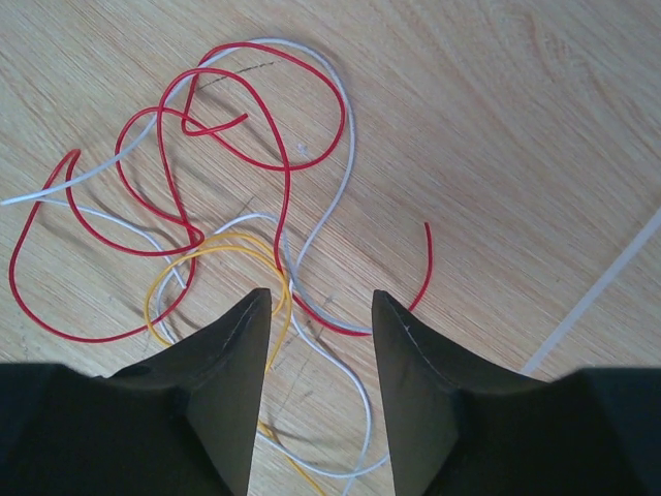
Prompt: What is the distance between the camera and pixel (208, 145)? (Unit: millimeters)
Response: Looks like 190 millimeters.

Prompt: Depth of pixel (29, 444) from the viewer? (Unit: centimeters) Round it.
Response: Pixel (29, 444) sits about 4 centimeters away.

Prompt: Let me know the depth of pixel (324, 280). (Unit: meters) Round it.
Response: Approximately 0.20 meters.

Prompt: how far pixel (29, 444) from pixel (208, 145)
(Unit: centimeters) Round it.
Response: ~17 centimeters

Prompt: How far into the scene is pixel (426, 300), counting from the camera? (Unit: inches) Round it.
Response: 8 inches, roughly.

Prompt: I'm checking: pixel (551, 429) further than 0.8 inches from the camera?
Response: Yes

